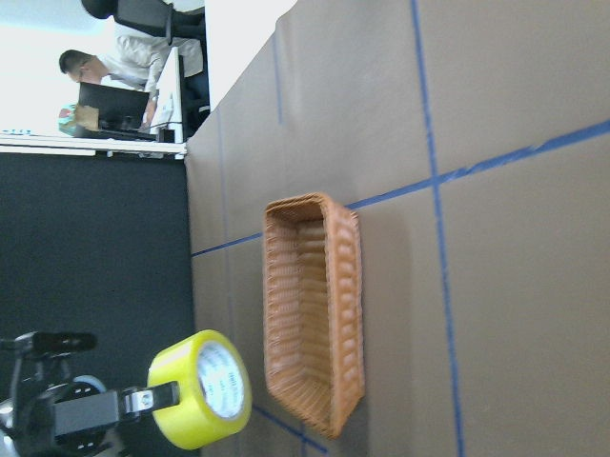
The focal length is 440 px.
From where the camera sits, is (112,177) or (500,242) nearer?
(500,242)

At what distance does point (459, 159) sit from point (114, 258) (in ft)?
4.291

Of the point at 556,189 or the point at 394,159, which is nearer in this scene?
the point at 556,189

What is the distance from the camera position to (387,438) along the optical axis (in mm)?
606

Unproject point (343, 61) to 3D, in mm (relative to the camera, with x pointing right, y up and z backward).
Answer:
(58, 256, -680)

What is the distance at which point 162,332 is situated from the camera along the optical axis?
5.010ft

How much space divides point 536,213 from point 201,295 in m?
1.233

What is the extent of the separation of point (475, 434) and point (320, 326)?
32.0 centimetres

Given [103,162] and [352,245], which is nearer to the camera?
[352,245]

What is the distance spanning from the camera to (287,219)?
809 mm

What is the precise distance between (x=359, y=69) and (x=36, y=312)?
1.278 m

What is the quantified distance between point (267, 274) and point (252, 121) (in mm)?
404

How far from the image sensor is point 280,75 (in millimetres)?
882

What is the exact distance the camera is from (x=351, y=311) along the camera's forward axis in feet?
2.083

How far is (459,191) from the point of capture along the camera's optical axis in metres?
0.485

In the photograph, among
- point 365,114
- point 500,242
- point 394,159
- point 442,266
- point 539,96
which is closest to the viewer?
point 539,96

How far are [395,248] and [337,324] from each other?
130 millimetres

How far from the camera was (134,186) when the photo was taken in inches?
60.77

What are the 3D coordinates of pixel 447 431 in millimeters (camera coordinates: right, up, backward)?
(163, -237, -509)

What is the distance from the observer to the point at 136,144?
5.118ft

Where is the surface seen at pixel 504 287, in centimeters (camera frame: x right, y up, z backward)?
(19.7, -6.0, -43.8)

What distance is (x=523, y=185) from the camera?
0.417 meters

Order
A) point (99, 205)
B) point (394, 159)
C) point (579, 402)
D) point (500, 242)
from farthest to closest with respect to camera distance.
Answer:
point (99, 205)
point (394, 159)
point (500, 242)
point (579, 402)
